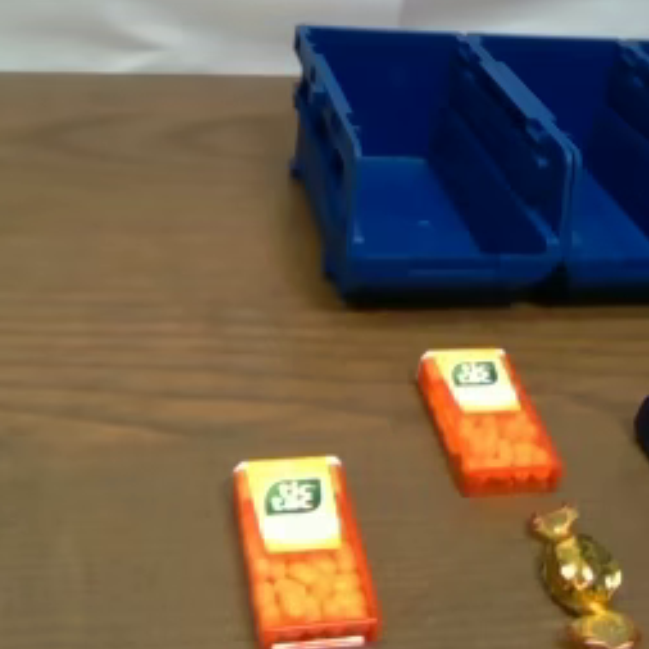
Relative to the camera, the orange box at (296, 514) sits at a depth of 27 cm.
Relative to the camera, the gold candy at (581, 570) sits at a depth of 27 cm.
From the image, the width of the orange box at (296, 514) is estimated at 4 cm.
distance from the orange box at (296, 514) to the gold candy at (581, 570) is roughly 9 cm
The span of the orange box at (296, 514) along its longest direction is 6 cm.
